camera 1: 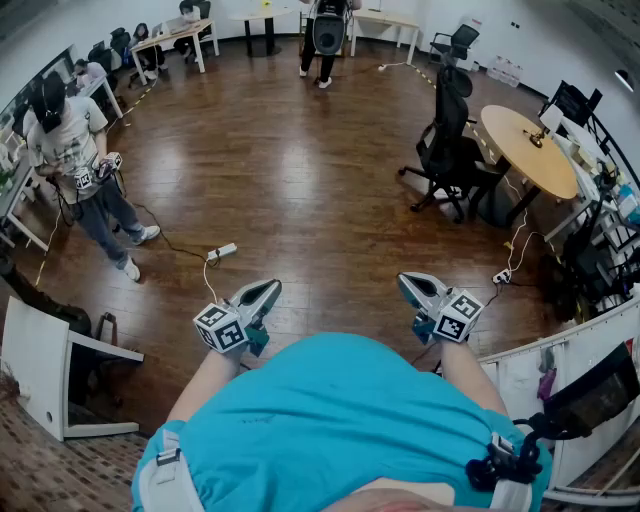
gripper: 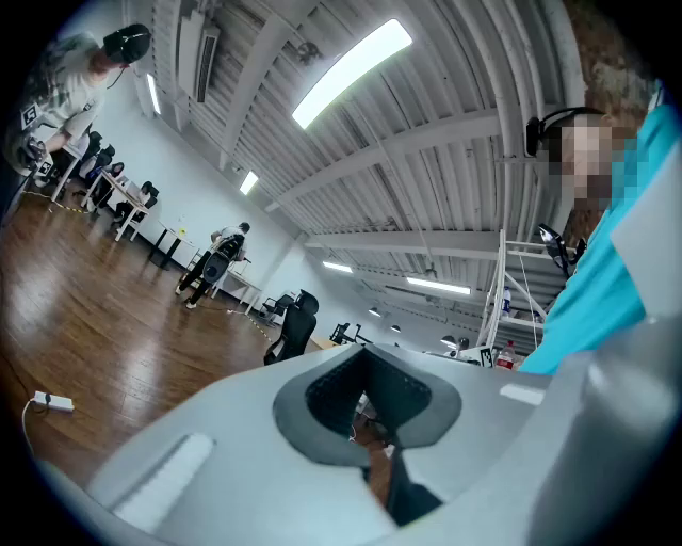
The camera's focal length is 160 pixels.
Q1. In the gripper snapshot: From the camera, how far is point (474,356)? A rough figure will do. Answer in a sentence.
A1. Relative to the camera, point (474,356) sits at a depth of 0.27 m.

